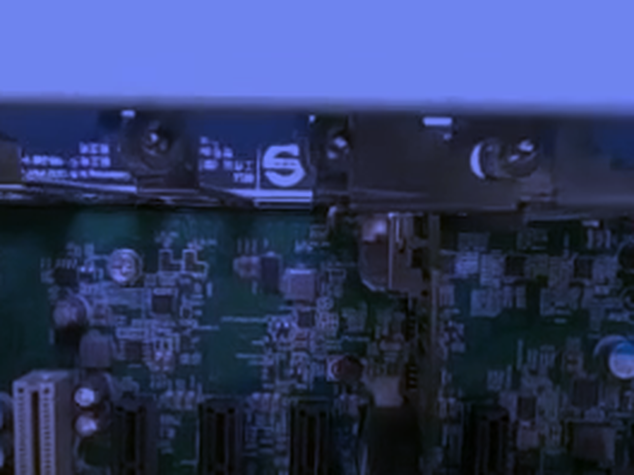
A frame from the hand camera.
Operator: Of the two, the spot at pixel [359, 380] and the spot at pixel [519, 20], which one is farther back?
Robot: The spot at pixel [359, 380].
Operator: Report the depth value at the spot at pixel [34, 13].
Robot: 6.7 centimetres.
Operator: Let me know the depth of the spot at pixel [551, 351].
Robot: 21.8 centimetres.
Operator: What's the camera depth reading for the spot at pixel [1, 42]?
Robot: 6.7 centimetres.
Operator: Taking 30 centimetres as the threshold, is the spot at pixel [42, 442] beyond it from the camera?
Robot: Nope.
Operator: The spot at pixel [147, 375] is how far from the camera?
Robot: 21.8 centimetres.
